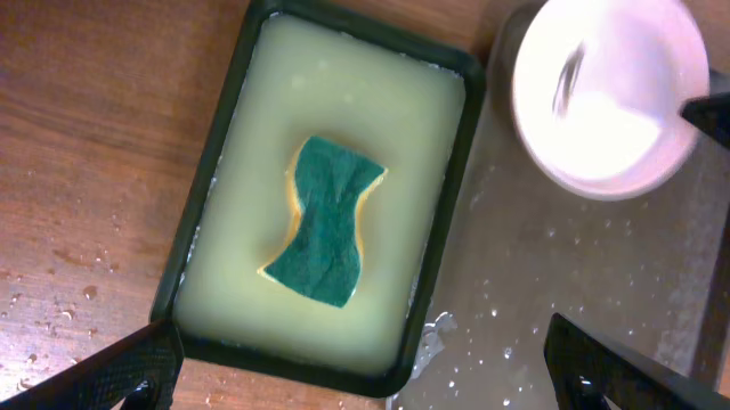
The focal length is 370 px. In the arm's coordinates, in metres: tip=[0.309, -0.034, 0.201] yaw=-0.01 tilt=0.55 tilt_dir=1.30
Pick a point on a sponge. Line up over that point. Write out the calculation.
Sponge: at (315, 268)
Where the gripper would land: (324, 265)
Error right in the picture ~ -0.007 m
Error up in the picture ~ -0.002 m
Picture right, in the arm's axes = (cos(yaw), sin(yaw)) = (cos(-0.01), sin(-0.01)) = (1.000, -0.010)
Picture up, in the arm's axes = (-sin(yaw), cos(yaw)) = (0.010, 1.000)
Move = error right * picture right + error up * picture up = -0.007 * (1.000, -0.010) + (-0.002) * (0.010, 1.000) = (-0.007, -0.002) m
Goal = tip + move = (0.309, -0.034) + (-0.007, -0.002) = (0.302, -0.036) m
Length of the move = sqrt((-0.007)**2 + (-0.002)**2) = 0.007 m
Lined up to begin with (within 0.02 m)? 0.007 < 0.02, so yes
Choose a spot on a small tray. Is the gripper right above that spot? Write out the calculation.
Small tray: at (308, 375)
Where the gripper would land: (324, 265)
Error right in the picture ~ -0.011 m
Error up in the picture ~ -0.090 m
Picture right, in the arm's axes = (cos(yaw), sin(yaw)) = (cos(-0.01), sin(-0.01)) = (1.000, -0.010)
Picture up, in the arm's axes = (-sin(yaw), cos(yaw)) = (0.010, 1.000)
Move = error right * picture right + error up * picture up = -0.011 * (1.000, -0.010) + (-0.090) * (0.010, 1.000) = (-0.012, -0.090) m
Goal = tip + move = (0.309, -0.034) + (-0.012, -0.090) = (0.297, -0.124) m
Length of the move = sqrt((-0.012)**2 + (-0.090)**2) = 0.091 m
Lined up (within 0.02 m)? 0.091 >= 0.02, so no
